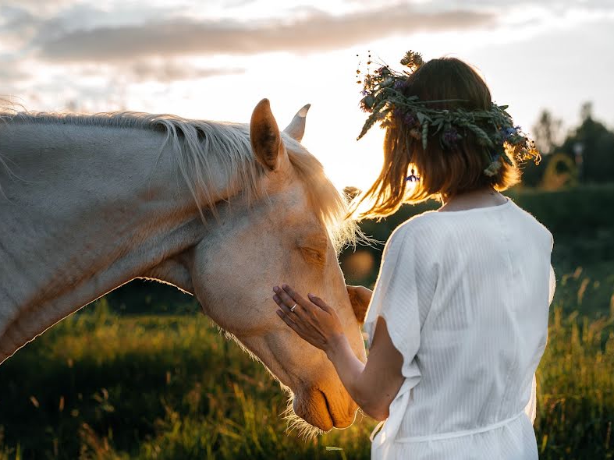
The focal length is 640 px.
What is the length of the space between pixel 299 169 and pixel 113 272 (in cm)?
76

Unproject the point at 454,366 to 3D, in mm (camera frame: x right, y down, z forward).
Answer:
(407, 378, 1764)

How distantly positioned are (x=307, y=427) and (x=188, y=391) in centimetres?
343

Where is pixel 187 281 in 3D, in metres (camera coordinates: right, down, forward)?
(-0.45, 0.20, 2.42)

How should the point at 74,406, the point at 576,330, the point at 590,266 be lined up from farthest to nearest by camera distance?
the point at 590,266
the point at 74,406
the point at 576,330

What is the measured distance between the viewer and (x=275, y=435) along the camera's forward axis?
4209mm

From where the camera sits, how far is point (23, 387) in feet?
20.5

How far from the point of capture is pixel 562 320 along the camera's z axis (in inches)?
238

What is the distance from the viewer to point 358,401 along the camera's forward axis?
6.07 ft

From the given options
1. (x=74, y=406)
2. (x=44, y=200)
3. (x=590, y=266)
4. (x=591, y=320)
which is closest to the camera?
(x=44, y=200)

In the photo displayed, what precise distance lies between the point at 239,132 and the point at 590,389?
10.7 ft

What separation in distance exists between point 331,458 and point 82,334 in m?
4.28

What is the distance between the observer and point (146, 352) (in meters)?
6.60

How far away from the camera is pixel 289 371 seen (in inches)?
94.2

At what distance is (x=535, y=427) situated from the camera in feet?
13.2

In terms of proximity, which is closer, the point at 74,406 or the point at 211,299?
the point at 211,299

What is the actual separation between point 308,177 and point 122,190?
652 mm

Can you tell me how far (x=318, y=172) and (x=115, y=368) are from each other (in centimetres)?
479

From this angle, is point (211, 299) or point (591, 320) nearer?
point (211, 299)

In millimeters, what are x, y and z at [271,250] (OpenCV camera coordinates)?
(-126, 72, 2251)

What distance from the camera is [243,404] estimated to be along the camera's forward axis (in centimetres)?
459

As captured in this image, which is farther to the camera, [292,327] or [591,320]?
[591,320]

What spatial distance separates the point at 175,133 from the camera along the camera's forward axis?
226cm
